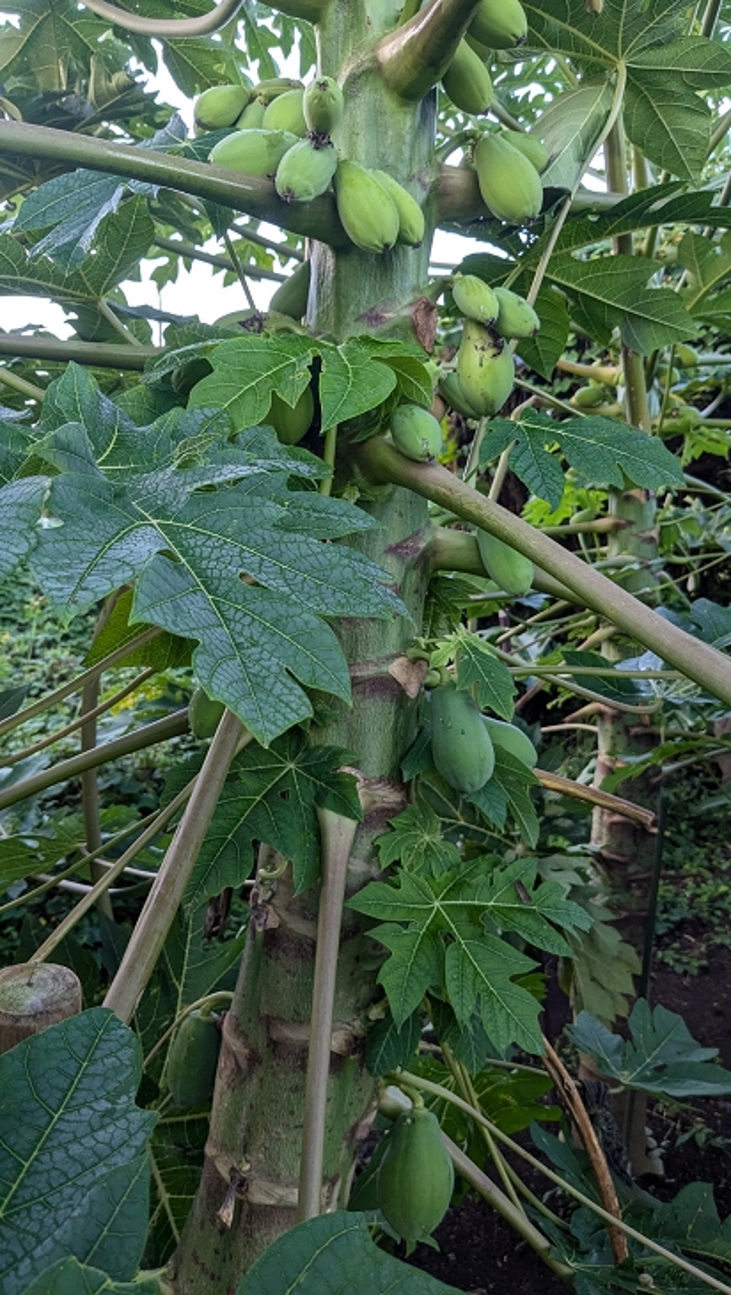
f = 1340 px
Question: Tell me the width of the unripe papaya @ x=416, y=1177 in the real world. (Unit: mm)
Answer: 83 mm

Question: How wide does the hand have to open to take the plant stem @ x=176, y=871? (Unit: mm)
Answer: The plant stem @ x=176, y=871: about 26 mm.

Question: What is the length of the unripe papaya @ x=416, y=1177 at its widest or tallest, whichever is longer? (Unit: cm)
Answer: It comes to about 15.5 cm.

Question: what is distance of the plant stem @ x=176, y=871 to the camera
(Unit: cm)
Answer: The camera is 123.3 cm from the plant stem @ x=176, y=871.

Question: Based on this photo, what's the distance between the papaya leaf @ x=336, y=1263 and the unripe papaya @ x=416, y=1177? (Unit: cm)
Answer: About 56.0 cm.

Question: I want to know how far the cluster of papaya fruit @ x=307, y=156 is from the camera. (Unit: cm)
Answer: About 130.9 cm from the camera.

